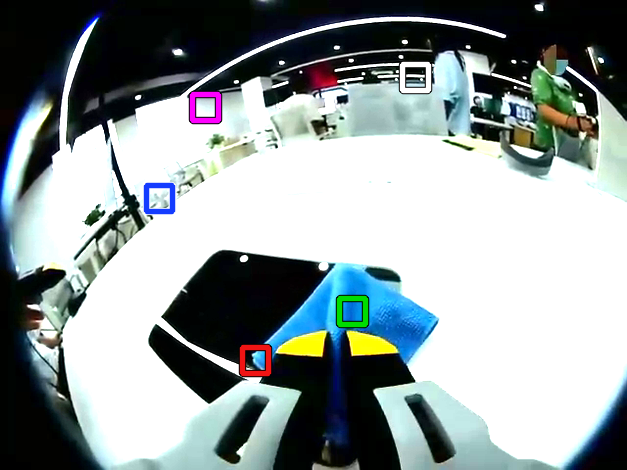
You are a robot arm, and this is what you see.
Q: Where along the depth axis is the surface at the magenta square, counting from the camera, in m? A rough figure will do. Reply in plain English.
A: Approximately 3.9 m.
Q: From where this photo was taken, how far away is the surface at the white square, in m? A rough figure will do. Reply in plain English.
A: About 4.3 m from the camera.
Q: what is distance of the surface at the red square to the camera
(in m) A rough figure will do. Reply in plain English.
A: Looks like 0.1 m.
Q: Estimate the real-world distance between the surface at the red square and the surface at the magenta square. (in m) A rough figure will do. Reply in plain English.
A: Just about 6.1 m.
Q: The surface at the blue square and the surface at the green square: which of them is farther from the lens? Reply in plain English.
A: The farther one is the surface at the blue square.
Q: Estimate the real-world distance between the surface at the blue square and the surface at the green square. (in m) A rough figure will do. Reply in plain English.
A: 4.8 m
